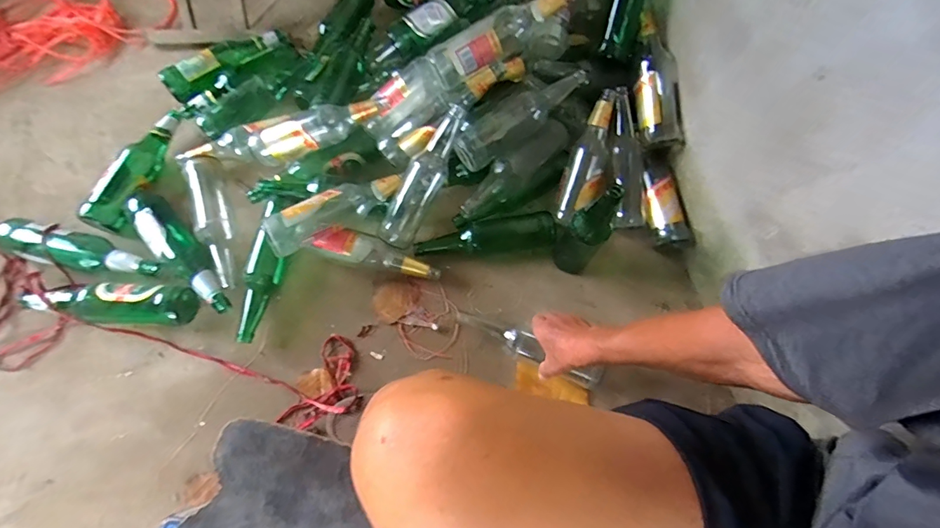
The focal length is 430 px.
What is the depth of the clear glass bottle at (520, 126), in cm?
78.3
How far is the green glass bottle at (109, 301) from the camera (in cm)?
73.4
